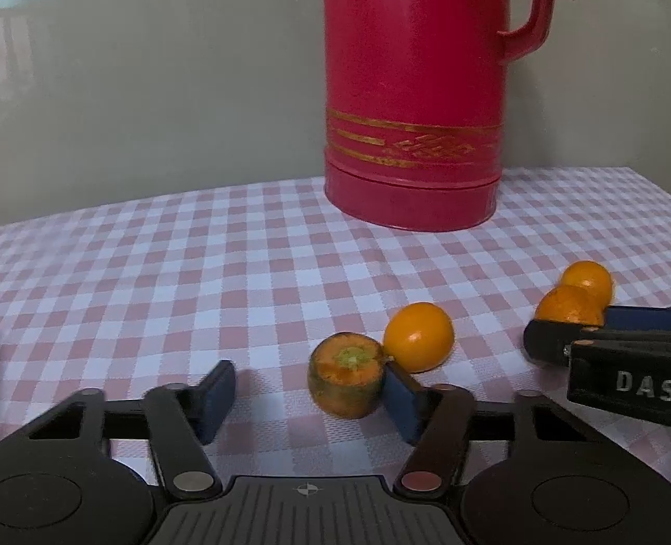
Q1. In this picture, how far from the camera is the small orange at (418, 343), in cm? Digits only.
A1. 16

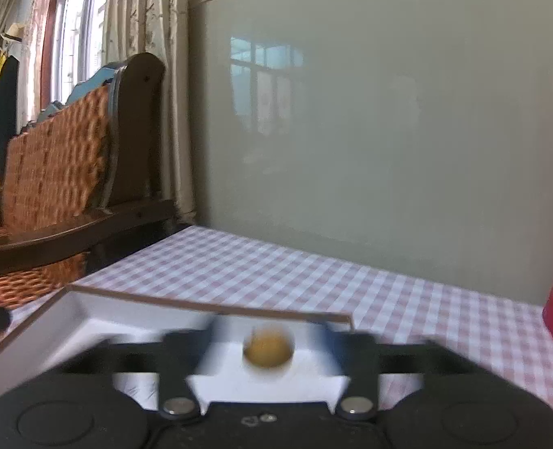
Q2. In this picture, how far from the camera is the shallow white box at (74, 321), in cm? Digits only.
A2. 29

